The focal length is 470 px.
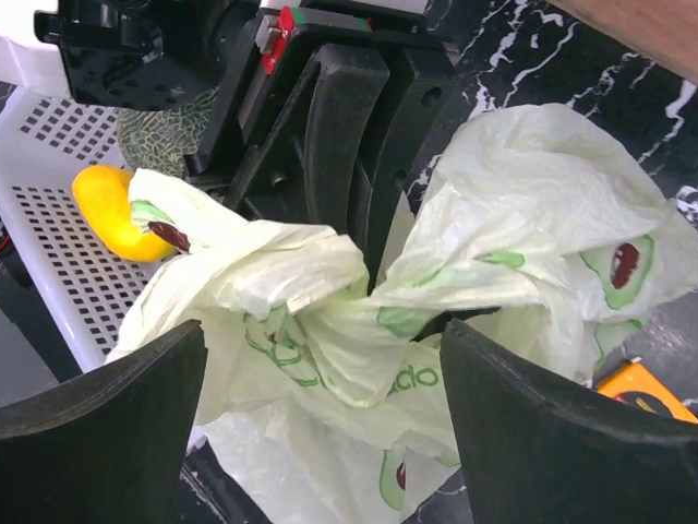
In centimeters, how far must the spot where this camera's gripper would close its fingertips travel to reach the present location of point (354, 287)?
2.3

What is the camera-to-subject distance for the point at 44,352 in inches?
19.88

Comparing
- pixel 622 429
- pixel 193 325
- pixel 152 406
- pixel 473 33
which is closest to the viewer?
pixel 622 429

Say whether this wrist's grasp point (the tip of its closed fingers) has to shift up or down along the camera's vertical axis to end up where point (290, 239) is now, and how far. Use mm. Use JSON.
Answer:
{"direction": "up", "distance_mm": 28}

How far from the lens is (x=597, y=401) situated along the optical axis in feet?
0.283

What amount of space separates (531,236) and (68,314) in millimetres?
346

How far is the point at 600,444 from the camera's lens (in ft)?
0.208

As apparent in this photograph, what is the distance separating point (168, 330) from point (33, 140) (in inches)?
15.96

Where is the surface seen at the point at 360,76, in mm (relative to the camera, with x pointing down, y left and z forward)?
(-55, -3, 141)

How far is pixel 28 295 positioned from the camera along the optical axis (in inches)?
20.52

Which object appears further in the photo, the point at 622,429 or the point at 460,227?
the point at 460,227

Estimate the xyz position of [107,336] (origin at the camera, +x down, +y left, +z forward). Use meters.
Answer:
(0.060, 0.195, 0.371)

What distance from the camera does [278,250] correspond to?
0.149 metres

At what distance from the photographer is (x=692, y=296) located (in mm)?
318

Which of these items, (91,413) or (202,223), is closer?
(91,413)

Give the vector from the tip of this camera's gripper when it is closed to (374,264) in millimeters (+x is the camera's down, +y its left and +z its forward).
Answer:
(-20, -18, 36)

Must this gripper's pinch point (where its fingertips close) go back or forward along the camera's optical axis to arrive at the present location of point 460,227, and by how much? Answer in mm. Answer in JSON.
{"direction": "forward", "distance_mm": 24}

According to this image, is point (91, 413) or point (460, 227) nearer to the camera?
point (91, 413)

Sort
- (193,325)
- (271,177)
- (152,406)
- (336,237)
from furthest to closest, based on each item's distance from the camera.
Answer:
1. (271,177)
2. (336,237)
3. (193,325)
4. (152,406)

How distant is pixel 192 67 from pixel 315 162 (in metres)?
0.113

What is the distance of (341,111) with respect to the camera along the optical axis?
147mm

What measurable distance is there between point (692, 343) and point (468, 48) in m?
0.268

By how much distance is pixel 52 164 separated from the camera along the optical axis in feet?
1.489

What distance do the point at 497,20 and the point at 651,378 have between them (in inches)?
11.25

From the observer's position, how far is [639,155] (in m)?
0.337

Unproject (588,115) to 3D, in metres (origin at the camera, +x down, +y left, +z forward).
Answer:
(-0.107, -0.173, 0.350)

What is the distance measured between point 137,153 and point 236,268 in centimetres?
23.7
